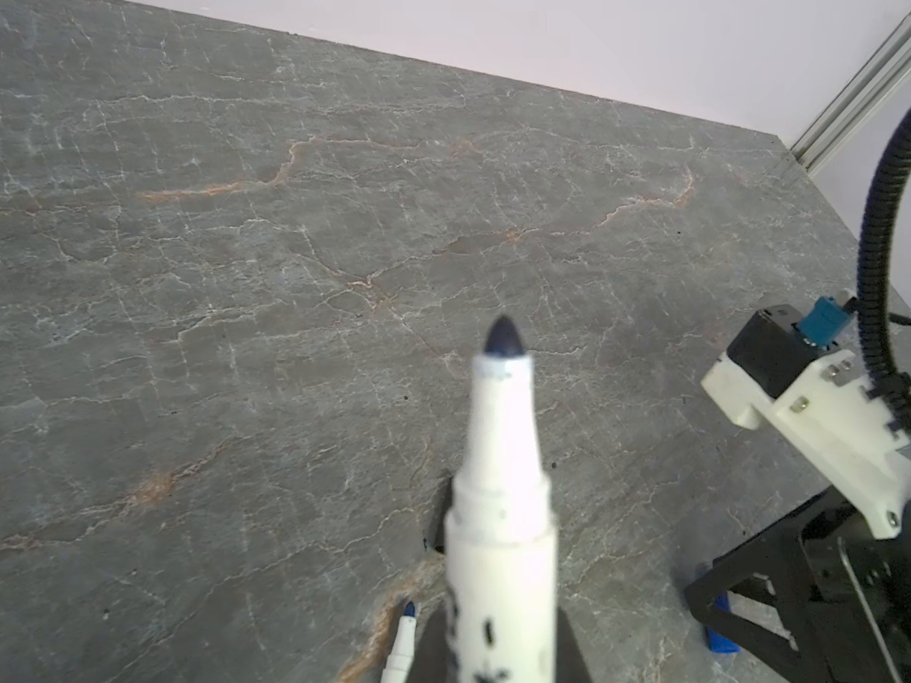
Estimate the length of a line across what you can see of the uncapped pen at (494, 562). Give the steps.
Real span ≈ 1.3 cm
Edges: (444, 562), (557, 562)
Span in the image = 557 − 444 = 113 px
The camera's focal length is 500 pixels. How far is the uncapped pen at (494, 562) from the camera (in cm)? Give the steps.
Depth = focal length × real span ÷ span in the image = 500 × 1.3 ÷ 113 = 5.8 cm
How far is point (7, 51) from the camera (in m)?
0.31
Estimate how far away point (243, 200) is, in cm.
31.5
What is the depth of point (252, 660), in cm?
19.7
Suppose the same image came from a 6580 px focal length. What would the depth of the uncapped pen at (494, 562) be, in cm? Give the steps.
Depth = focal length × real span ÷ span in the image = 6580 × 1.3 ÷ 113 = 75.7 cm
